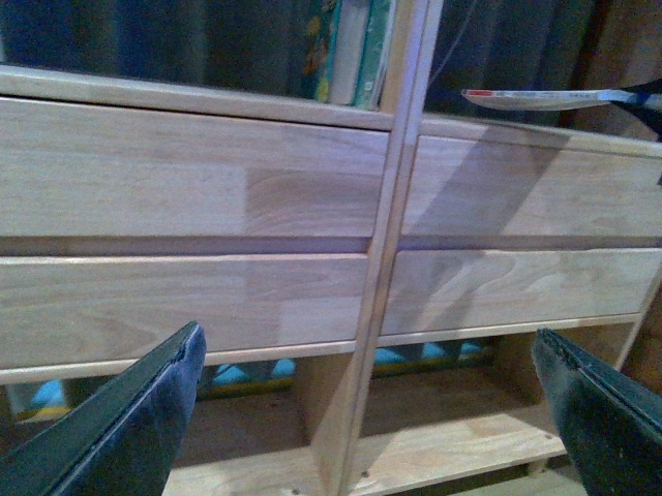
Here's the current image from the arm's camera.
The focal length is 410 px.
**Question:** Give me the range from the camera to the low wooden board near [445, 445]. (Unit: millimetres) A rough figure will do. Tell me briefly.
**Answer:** Approximately 842 mm.

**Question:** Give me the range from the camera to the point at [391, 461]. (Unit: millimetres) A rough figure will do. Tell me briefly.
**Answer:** Approximately 790 mm.

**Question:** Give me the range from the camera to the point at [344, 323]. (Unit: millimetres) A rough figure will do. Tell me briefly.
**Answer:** Approximately 556 mm.

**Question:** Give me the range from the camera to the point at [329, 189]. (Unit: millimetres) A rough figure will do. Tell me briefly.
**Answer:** Approximately 472 mm.

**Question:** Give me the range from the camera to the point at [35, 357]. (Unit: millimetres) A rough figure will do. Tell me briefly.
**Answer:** Approximately 441 mm.

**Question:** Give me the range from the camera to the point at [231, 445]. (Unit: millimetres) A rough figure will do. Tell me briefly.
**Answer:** Approximately 781 mm.

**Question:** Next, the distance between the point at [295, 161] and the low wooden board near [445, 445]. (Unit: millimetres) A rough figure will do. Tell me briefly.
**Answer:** roughly 690 mm

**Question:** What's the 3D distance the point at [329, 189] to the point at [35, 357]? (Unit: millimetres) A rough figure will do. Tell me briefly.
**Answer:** About 368 mm apart.

